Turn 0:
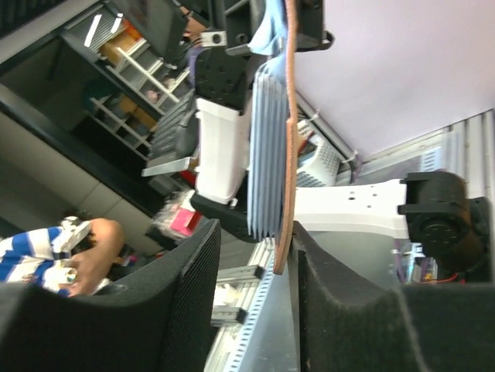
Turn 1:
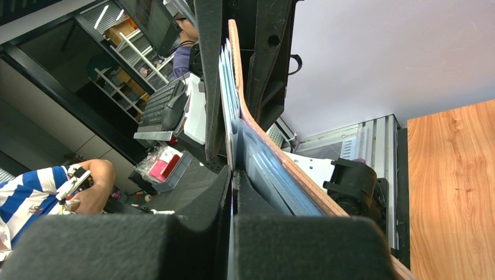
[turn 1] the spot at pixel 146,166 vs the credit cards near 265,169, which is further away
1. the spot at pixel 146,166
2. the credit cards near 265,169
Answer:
1
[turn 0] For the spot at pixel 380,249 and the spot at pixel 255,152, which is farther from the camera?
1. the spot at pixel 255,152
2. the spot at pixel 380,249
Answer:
2
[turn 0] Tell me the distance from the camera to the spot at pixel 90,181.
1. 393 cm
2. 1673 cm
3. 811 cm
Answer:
1
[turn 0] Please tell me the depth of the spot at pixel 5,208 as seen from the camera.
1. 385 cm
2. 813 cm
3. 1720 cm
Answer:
1
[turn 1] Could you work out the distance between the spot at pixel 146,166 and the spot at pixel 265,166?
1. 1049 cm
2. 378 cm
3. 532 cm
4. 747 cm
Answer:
2
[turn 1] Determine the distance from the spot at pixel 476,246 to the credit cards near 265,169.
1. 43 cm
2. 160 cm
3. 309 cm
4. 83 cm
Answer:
1
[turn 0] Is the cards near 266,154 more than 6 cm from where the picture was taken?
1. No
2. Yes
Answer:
2
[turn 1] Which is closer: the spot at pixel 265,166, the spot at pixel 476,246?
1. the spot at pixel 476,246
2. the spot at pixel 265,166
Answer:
2
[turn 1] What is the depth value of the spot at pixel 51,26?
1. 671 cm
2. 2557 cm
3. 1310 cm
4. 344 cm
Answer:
4
